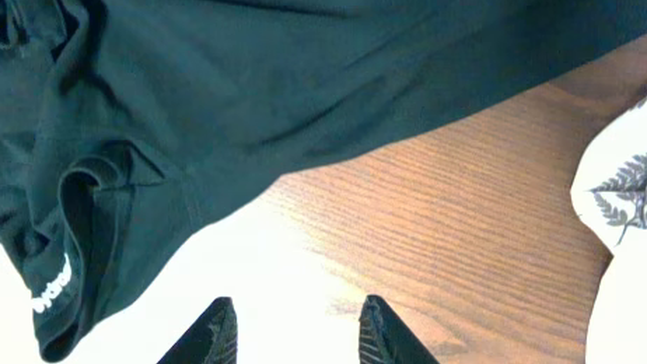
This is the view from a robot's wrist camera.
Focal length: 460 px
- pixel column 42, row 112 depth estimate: 28.2 centimeters
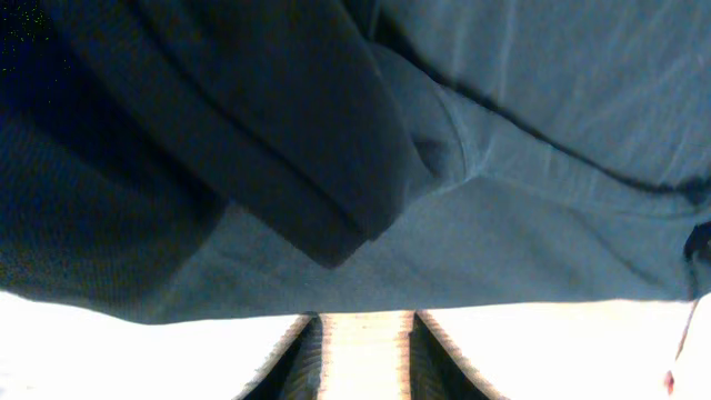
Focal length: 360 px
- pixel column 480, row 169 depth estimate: 17.2 centimeters
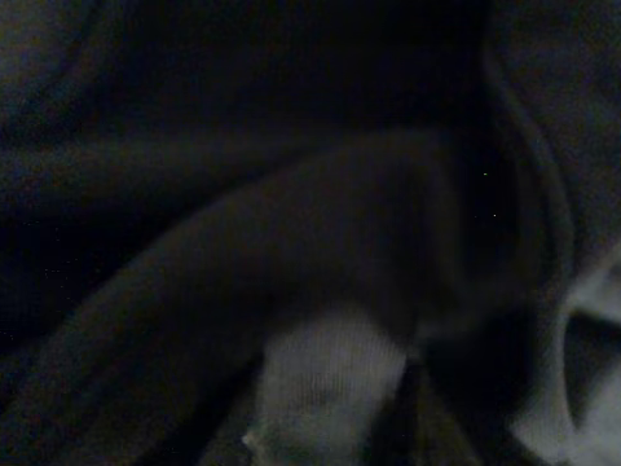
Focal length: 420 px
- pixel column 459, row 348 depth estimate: 10.8 centimeters
